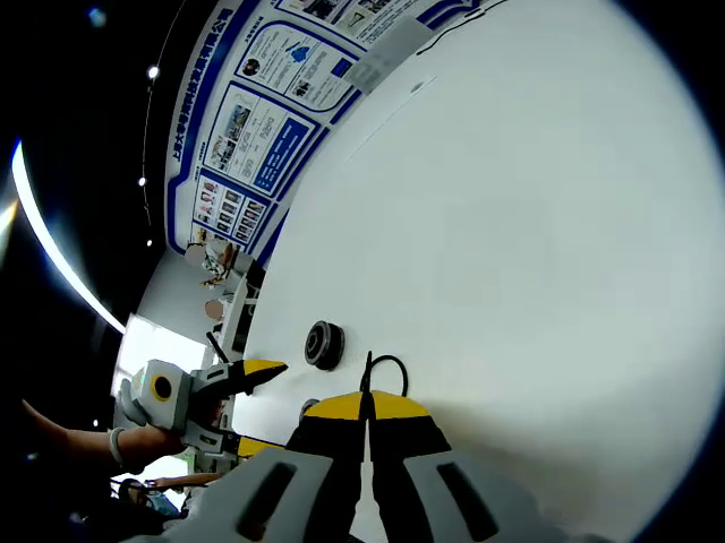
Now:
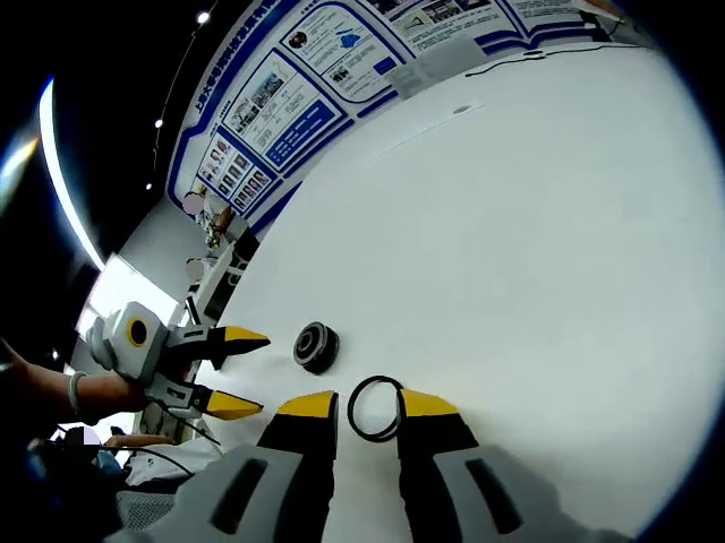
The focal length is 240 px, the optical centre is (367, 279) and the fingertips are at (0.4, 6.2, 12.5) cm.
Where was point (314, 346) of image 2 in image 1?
[320, 343]
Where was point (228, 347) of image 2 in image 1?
[250, 380]
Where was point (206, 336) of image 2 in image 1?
[227, 374]
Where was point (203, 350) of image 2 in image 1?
[227, 388]
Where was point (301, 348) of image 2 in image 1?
[310, 349]
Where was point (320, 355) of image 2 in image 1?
[327, 351]
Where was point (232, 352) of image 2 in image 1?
[256, 383]
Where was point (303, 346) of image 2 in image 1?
[311, 346]
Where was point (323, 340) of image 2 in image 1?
[327, 335]
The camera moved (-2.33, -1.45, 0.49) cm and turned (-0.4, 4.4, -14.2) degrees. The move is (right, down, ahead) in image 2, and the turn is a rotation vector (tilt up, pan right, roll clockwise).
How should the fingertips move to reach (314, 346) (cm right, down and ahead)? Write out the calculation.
In image 1: (320, 343)
Lens distortion: small
Without the rotation = (320, 343) rotated by (0.4, -4.4, 14.2) degrees = (286, 326)
Parallax in x = 286 - 314 = -28 px
Pixels from centre = 286 - 367 = -81 px
Depth = (focal length * move right - pixels from centre * move ahead) / parallax = (240 * (-2.33) - (-81) * 0.49) / (-28) = (-559.2 - (-39.69)) / (-28) = -519.51 / (-28) = 18.6 cm
Right of the camera: about -4.2 cm
Down from the camera: about 5.4 cm
From the fingertips = (right, down, depth) - fingertips = (-4.2, 5.4, 18.6) - (0.4, 6.2, 12.5) = (-4.6, -0.8, 6.1) cm
Between the fingers? no
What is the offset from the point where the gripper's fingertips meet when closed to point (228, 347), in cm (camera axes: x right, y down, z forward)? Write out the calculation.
In image 1: (250, 380)
Lens distortion: significant, but it mostly cancels in the depth
Without the rotation = (250, 380) rotated by (0.4, -4.4, 14.2) degrees = (204, 347)
Parallax in x = 204 - 228 = -24 px
Pixels from centre = 204 - 367 = -163 px
Depth = (focal length * move right - pixels from centre * move ahead) / parallax = (240 * (-2.33) - (-163) * 0.49) / (-24) = (-559.2 - (-79.87)) / (-24) = -479.33 / (-24) = 20.0 cm
Right of the camera: about -13.6 cm
Down from the camera: about 6.7 cm
From the fingertips = (right, down, depth) - fingertips = (-13.6, 6.7, 20.0) - (0.4, 6.2, 12.5) = (-14.0, 0.5, 7.5) cm
Between the fingers? no
